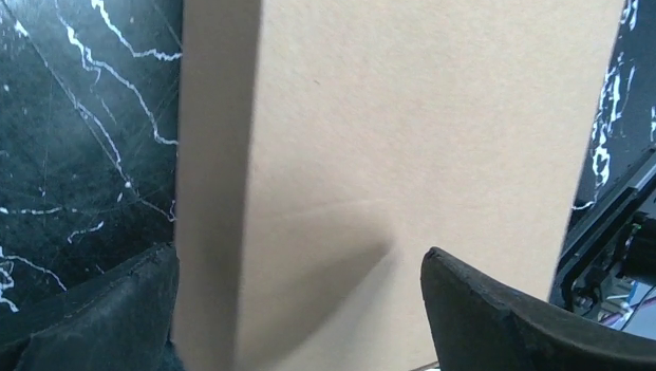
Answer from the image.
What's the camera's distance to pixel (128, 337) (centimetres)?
10.3
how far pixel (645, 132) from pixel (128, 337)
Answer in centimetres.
48.3
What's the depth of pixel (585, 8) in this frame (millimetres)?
171
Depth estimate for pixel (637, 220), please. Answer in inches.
17.5
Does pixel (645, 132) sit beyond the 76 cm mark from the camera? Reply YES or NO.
NO
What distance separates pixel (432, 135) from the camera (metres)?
0.146
